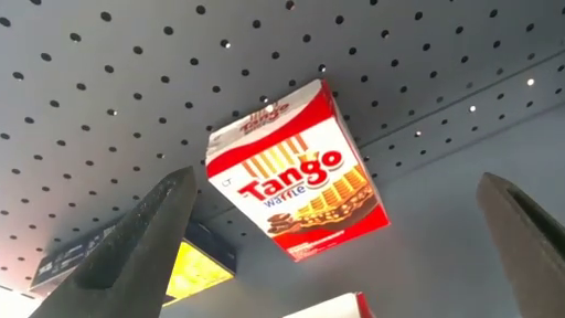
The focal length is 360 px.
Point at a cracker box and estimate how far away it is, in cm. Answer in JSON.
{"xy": [287, 171], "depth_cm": 26.0}
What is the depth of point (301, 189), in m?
0.28
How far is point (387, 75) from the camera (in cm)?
27.8
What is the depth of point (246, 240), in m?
0.39
